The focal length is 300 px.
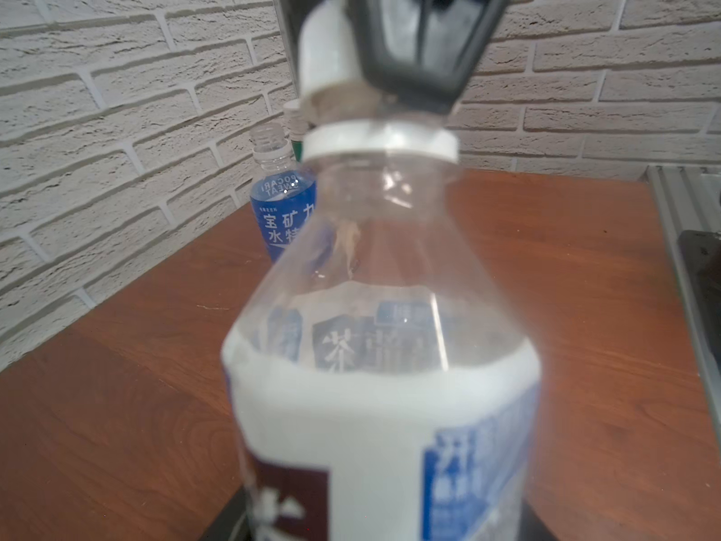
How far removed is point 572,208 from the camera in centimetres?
46.4

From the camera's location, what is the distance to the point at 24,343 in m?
0.386

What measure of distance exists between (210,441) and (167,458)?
0.033m

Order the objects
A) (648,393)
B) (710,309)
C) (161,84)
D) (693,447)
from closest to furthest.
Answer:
(693,447)
(648,393)
(710,309)
(161,84)

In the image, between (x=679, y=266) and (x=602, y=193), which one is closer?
(x=679, y=266)

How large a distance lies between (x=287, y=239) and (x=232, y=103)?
1.638 ft

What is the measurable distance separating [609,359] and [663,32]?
479 mm

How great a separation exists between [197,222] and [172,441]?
38.0 centimetres

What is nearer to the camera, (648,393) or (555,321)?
(648,393)

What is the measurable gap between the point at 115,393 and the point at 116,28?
51.6 cm

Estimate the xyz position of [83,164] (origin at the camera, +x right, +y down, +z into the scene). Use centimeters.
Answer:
(-42.1, -15.1, 49.1)

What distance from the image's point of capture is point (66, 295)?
0.452 m

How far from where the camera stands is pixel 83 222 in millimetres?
500

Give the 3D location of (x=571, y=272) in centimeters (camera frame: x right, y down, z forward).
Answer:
(26.3, 0.3, 36.4)

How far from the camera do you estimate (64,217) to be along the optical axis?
1.575 feet

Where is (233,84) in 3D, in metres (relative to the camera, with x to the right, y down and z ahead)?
(-0.275, -0.378, 0.689)

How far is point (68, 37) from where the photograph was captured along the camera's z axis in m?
0.453

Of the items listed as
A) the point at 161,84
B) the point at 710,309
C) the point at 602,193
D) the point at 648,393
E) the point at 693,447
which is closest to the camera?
the point at 693,447

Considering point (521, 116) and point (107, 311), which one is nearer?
point (107, 311)

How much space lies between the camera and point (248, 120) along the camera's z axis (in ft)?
2.429

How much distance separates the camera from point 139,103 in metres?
0.540

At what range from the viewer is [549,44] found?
49.2 centimetres

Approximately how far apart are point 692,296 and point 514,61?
1.427 ft
